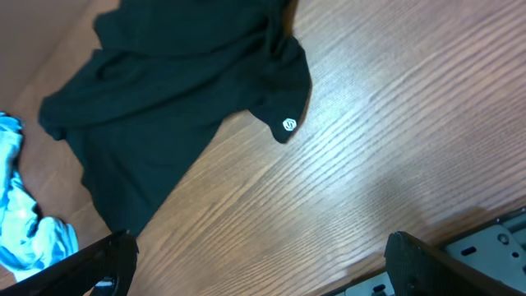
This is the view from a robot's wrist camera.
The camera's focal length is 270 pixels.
the black garment @ 198,61 offset from fingertips along pointing direction: 40.2 cm.
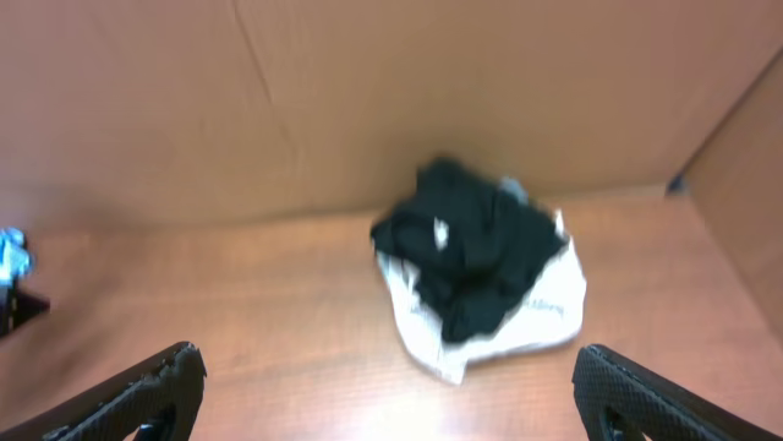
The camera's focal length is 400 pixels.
the black garment @ 480,273 offset from fingertips along pointing direction: 35.5 cm.
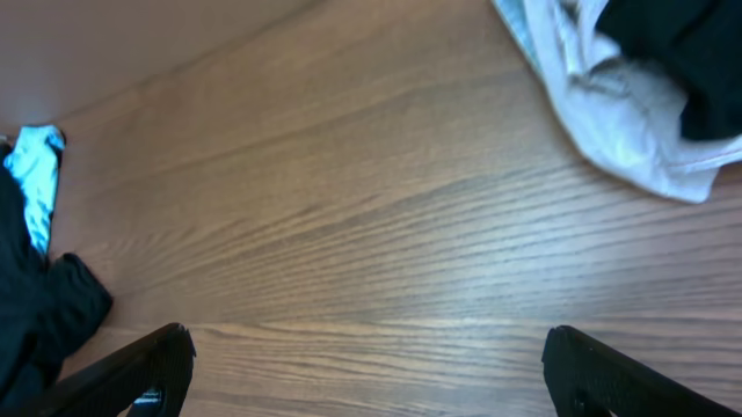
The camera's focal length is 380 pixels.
the black garment @ 681,33 offset from fingertips along pointing direction: 13.1 cm.
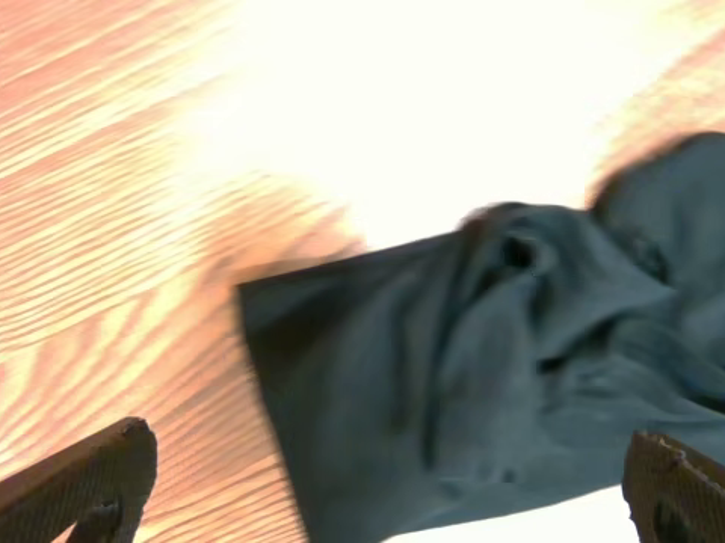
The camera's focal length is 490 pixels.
the black garment @ 470,355 offset from fingertips along pointing direction: 12.7 cm.
